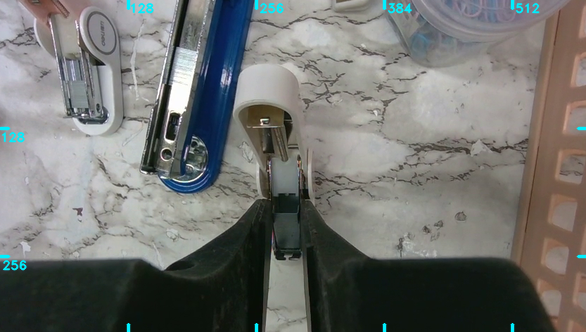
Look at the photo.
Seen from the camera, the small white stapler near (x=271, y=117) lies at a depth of 4.2 in.
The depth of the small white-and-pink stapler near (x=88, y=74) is 6.3 in.
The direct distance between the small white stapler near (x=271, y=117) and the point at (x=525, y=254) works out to 5.8 in.
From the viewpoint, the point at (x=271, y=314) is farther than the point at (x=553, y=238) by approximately 1.8 in.
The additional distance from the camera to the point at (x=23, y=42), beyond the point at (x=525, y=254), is 1.1 in.
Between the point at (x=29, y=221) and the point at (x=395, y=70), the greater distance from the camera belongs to the point at (x=29, y=221).
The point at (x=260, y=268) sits 4.2 in from the camera.
